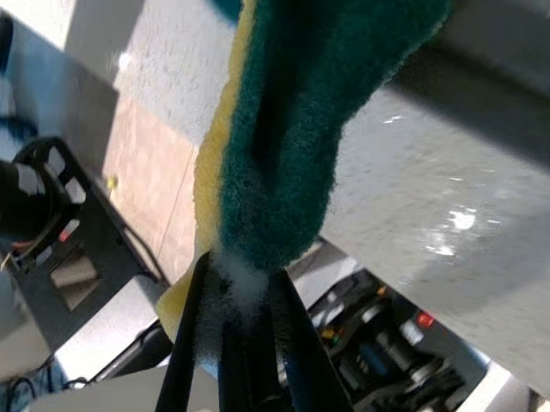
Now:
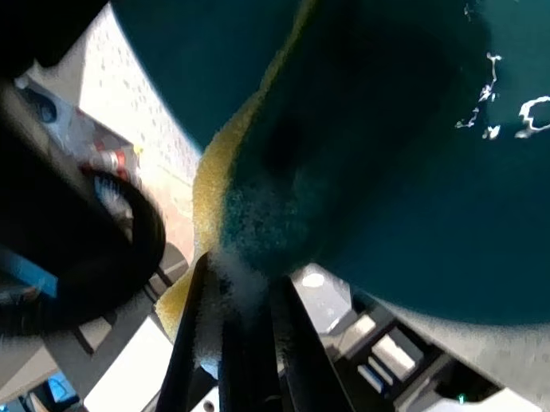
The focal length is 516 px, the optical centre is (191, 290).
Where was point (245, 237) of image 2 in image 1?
moved
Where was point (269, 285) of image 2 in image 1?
on the gripper
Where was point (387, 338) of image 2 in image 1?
hidden
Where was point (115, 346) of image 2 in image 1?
[93, 305]
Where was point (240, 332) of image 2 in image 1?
on the gripper
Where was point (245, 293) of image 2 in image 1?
moved
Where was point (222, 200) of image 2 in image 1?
moved
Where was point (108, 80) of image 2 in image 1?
[149, 66]
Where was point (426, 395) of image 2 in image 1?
out of view
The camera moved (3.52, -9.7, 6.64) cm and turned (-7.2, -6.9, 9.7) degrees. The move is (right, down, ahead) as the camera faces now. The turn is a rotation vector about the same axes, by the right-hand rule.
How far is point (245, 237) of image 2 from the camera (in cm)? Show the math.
In image 1: it moved, so can't triangulate
Depth: about 10.3 cm
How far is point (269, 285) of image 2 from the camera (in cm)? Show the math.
In image 1: it moves with the camera, so can't triangulate
Depth: about 10.5 cm
